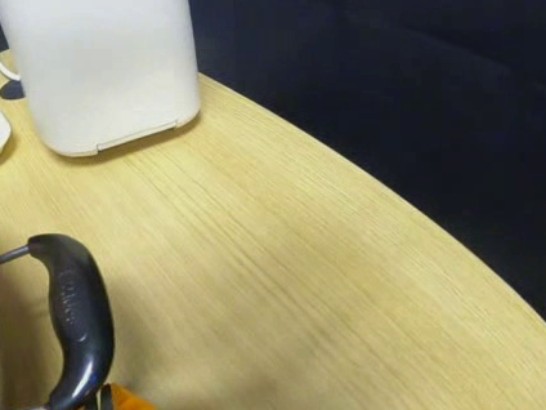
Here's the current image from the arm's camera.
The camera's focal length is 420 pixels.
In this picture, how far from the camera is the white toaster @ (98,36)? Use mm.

209 mm.

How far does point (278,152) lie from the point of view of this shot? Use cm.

30.0 cm.

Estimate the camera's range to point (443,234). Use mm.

261 mm.

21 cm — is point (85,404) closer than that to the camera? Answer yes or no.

Yes.

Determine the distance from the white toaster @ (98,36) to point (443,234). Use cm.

25.4 cm.

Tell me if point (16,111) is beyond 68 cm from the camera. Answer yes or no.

No.

